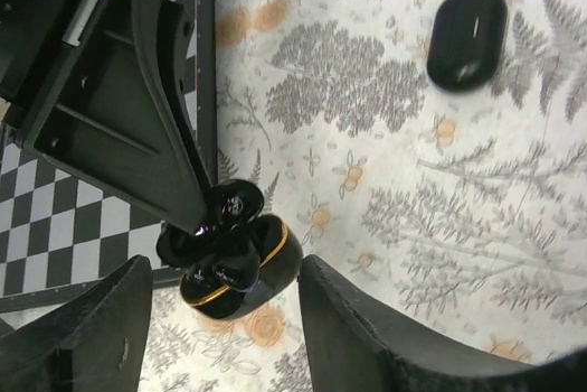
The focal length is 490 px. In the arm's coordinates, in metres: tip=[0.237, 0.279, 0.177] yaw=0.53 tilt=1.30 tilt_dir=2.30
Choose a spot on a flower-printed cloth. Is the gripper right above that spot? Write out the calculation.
Flower-printed cloth: pixel (493, 202)
Going straight down, the gripper lands at: (398, 322)
Error right in the picture ≈ 0.060 m
Error up in the picture ≈ 0.060 m
Picture right, in the arm's axes = (cos(yaw), sin(yaw)) = (cos(0.53), sin(0.53)) = (0.863, 0.506)
Picture up, in the arm's axes = (-sin(yaw), cos(yaw)) = (-0.506, 0.863)
Move = error right × picture right + error up × picture up = 0.060 × (0.863, 0.506) + 0.060 × (-0.506, 0.863) = (0.021, 0.082) m
New position = tip + move = (0.237, 0.279) + (0.021, 0.082) = (0.258, 0.361) m
Length of the move = √(0.021² + 0.082²) = 0.085 m
Lined up (within 0.02 m)? 0.085 ≥ 0.02, so no
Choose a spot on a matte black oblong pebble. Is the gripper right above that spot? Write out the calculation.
Matte black oblong pebble: pixel (467, 36)
Going straight down, the gripper lands at: (398, 322)
Error right in the picture ≈ 0.068 m
Error up in the picture ≈ 0.153 m
Picture right, in the arm's axes = (cos(yaw), sin(yaw)) = (cos(0.53), sin(0.53)) = (0.863, 0.506)
Picture up, in the arm's axes = (-sin(yaw), cos(yaw)) = (-0.506, 0.863)
Move = error right × picture right + error up × picture up = 0.068 × (0.863, 0.506) + 0.153 × (-0.506, 0.863) = (-0.019, 0.166) m
New position = tip + move = (0.237, 0.279) + (-0.019, 0.166) = (0.218, 0.445) m
Length of the move = √((-0.019)² + 0.166²) = 0.167 m
Lined up (within 0.02 m)? 0.167 ≥ 0.02, so no
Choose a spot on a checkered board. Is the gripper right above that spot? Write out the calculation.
Checkered board: pixel (66, 234)
Going straight down, the gripper lands at: (398, 322)
Error right in the picture ≈ -0.287 m
Error up in the picture ≈ 0.098 m
Picture right, in the arm's axes = (cos(yaw), sin(yaw)) = (cos(0.53), sin(0.53)) = (0.863, 0.506)
Picture up, in the arm's axes = (-sin(yaw), cos(yaw)) = (-0.506, 0.863)
Move = error right × picture right + error up × picture up = -0.287 × (0.863, 0.506) + 0.098 × (-0.506, 0.863) = (-0.297, -0.061) m
New position = tip + move = (0.237, 0.279) + (-0.297, -0.061) = (-0.060, 0.218) m
Length of the move = √((-0.297)² + (-0.061)²) = 0.303 m
Lined up (within 0.02 m)? 0.303 ≥ 0.02, so no
